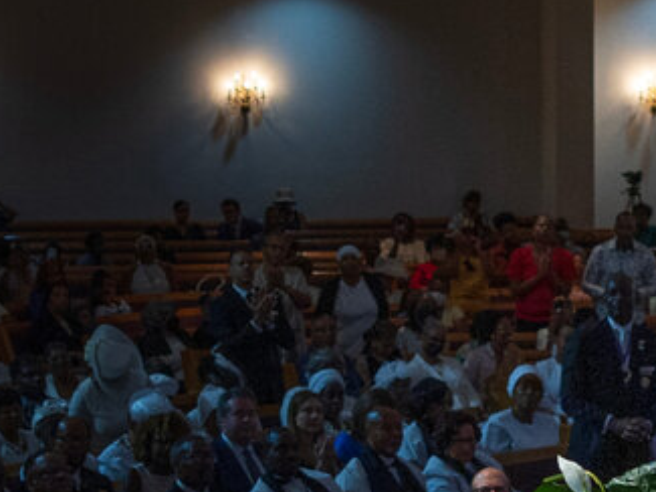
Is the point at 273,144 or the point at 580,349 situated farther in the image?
the point at 273,144

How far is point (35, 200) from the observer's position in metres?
19.8

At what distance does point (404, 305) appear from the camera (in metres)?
13.8

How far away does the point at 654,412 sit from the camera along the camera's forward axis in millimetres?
9962

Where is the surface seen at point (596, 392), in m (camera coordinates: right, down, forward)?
(1.20, 0.65, 9.78)

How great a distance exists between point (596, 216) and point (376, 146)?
210 centimetres

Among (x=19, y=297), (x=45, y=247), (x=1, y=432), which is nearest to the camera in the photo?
(x=1, y=432)

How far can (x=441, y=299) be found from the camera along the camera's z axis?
12.8 metres

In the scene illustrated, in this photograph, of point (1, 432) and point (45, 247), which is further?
point (45, 247)

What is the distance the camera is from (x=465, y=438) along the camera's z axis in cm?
885

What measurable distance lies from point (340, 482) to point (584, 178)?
11.4 m

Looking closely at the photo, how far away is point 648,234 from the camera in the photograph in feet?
47.3

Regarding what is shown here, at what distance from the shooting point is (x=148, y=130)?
19944mm

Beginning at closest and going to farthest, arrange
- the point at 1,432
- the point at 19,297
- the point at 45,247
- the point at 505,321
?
the point at 1,432 < the point at 505,321 < the point at 19,297 < the point at 45,247

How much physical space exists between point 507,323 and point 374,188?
8.36 meters

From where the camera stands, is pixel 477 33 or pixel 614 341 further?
pixel 477 33

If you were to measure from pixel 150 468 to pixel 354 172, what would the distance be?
448 inches

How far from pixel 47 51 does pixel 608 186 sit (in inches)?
203

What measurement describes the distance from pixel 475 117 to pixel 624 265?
7392mm

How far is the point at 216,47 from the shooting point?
1993cm

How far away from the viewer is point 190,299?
51.8 feet

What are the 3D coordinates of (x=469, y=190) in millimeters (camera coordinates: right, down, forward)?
(1292, -508, 20172)

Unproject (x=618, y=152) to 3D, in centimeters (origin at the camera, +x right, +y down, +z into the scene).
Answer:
(266, -86, 2012)
